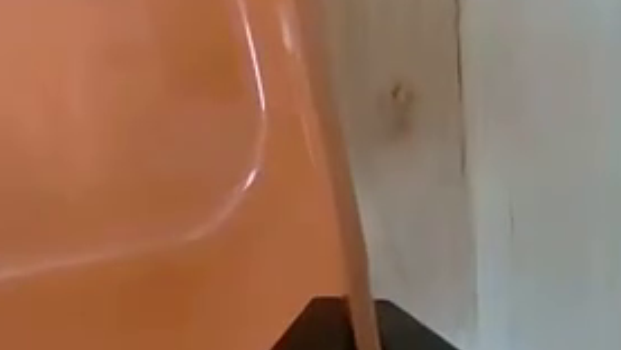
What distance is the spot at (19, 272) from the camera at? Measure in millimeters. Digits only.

197

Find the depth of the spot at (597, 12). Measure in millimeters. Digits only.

187

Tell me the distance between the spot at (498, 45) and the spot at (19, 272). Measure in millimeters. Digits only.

143

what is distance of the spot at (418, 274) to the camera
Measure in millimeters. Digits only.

208

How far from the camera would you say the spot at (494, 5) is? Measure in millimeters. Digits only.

188

